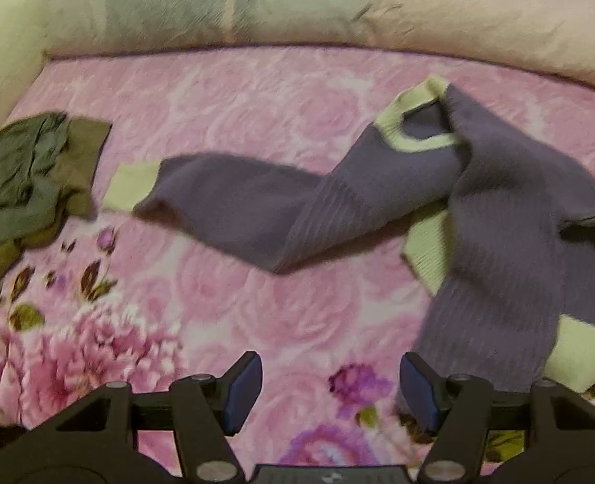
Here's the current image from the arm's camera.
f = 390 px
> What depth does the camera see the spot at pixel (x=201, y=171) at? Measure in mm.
About 491 mm
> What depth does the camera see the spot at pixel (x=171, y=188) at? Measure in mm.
About 461 mm
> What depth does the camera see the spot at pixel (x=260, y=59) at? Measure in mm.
About 666 mm
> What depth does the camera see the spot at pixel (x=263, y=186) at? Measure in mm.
About 498 mm
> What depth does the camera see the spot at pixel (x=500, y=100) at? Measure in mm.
About 547 mm
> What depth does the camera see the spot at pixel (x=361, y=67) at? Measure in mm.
About 621 mm
